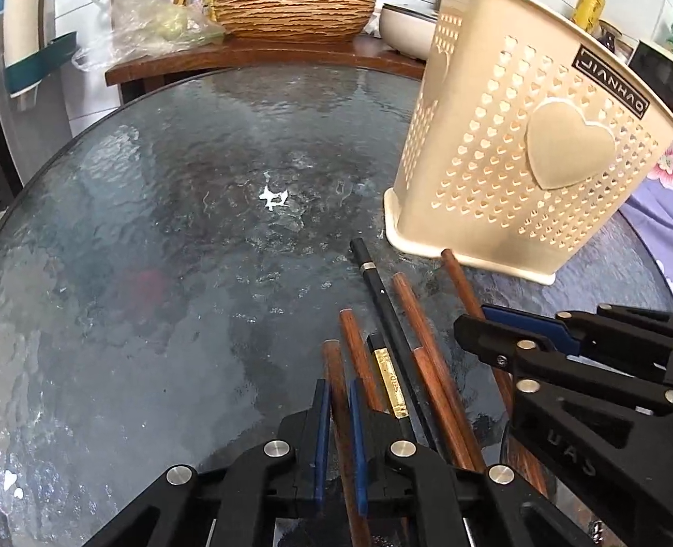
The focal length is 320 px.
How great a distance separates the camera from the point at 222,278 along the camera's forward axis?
0.517ft

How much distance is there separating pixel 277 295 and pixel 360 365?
0.179 ft

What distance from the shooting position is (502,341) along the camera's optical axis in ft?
0.377

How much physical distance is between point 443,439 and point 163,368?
127 millimetres

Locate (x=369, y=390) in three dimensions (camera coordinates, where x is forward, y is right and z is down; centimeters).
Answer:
(12.5, 1.3, 4.8)

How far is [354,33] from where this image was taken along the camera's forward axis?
23.44 inches

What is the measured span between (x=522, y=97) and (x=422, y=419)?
0.145m

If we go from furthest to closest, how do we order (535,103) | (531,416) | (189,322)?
(189,322) > (535,103) > (531,416)

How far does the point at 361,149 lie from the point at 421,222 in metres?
0.124

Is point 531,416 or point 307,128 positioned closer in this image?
point 531,416

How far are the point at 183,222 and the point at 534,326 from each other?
0.199m

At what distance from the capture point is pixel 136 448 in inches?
3.85

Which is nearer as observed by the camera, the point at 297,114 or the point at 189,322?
the point at 189,322

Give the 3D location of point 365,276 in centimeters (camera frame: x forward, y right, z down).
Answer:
(16.7, 1.6, 0.1)

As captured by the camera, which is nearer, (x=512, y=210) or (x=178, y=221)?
(x=512, y=210)

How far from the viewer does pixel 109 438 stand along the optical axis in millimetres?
97

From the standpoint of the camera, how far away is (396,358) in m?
0.139

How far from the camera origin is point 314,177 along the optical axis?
0.223 m

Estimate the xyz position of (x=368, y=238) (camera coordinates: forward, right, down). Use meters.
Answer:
(0.191, 0.019, -0.021)

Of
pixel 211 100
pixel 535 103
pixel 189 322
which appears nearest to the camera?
pixel 535 103

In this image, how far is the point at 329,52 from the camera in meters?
0.521

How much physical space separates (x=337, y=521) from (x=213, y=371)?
0.082m

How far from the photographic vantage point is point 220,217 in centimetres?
18.4
